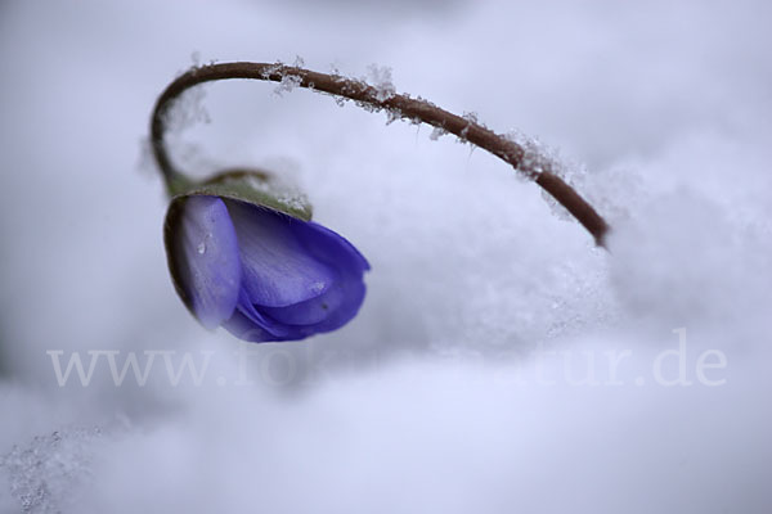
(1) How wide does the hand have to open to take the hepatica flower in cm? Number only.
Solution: 1
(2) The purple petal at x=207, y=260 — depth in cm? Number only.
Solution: 8
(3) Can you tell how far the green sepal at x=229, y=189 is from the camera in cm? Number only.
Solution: 8
